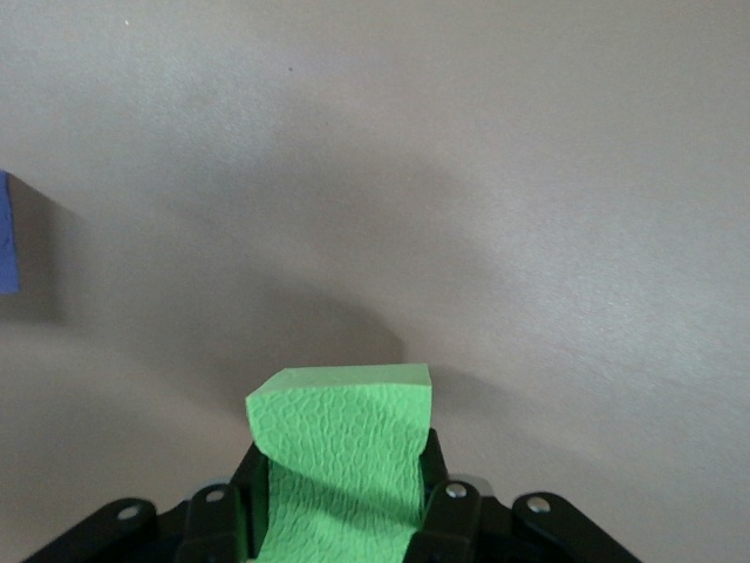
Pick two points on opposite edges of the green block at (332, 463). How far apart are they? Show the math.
Physical size ≈ 4.4 cm
Edges: (270, 463), (417, 463)
Size in pixels = 417 - 270 = 147 px
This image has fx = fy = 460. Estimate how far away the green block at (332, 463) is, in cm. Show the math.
Distance = focal length * physical size / size in pixels = 460 * 4.4 / 147 = 13.8 cm
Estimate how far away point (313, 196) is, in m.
0.211
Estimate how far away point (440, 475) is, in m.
0.125
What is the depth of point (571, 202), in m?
0.197
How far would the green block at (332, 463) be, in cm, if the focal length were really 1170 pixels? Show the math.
Distance = focal length * physical size / size in pixels = 1170 * 4.4 / 147 = 35.0 cm
